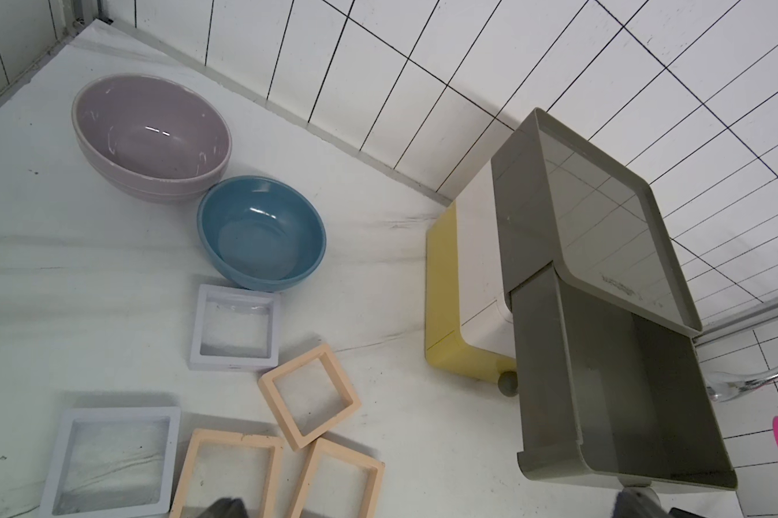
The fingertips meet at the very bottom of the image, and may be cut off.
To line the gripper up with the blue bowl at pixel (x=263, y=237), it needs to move 16.3 centimetres to the left.
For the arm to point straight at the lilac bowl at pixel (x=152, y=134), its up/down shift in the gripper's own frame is 4.4 centimetres up.
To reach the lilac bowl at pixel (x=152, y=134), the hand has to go left.
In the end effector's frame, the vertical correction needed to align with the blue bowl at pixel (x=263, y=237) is 5.2 centimetres down.
